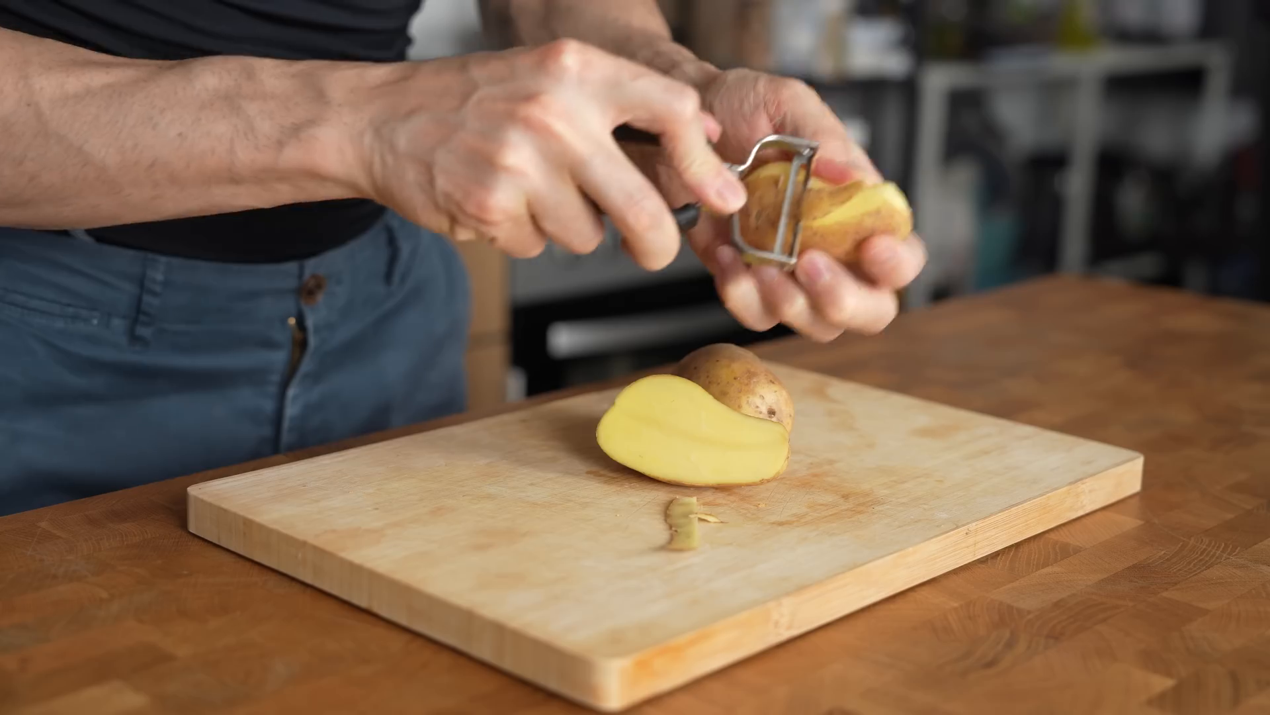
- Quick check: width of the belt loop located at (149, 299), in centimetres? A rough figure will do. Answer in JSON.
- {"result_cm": 1}
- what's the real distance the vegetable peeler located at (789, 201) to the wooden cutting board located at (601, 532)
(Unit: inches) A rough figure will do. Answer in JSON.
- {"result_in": 8}
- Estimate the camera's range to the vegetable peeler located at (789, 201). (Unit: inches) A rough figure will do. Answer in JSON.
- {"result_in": 40}
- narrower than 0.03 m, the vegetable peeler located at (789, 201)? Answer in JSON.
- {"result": false}
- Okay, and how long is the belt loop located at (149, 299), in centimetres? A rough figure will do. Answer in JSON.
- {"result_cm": 5}
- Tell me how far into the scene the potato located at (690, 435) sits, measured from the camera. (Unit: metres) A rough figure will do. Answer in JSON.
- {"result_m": 0.99}
